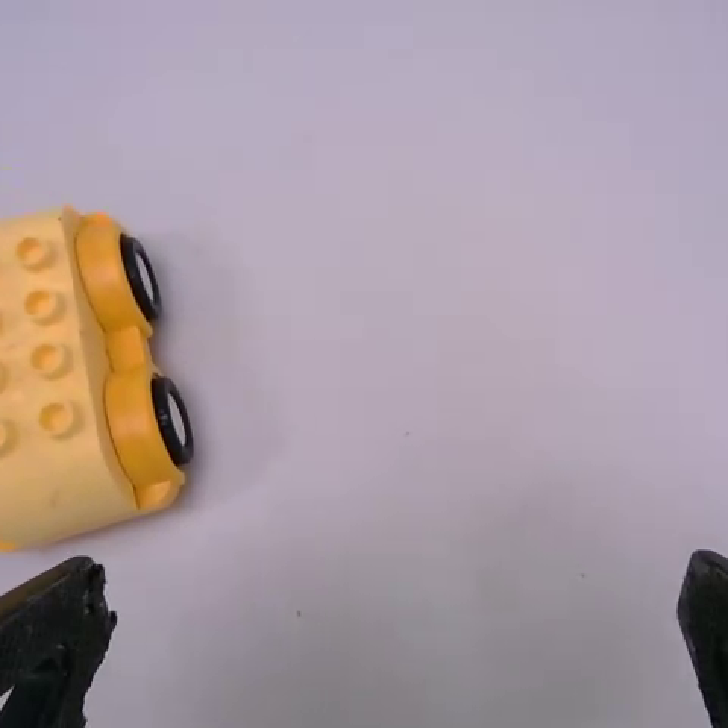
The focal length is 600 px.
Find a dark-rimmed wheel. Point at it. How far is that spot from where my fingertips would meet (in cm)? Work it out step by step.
Where the fingertips would meet: pixel (394, 589), depth ≈ 9.5 cm
Dark-rimmed wheel: pixel (167, 401), depth ≈ 16.2 cm
Forward = object depth − fingertip depth = 16.2 − 9.5 = 6.7 cm
Right of the fingertips ≈ -6.2 cm
Down from the fingertips ≈ -2.7 cm
Total distance = √(forward² + right² + down²) = √(6.7² + (-6.2)² + (-2.7)²) = 9.5 cm
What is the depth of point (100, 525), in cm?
15.8
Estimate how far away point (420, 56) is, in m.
0.237
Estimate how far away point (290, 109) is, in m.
0.225
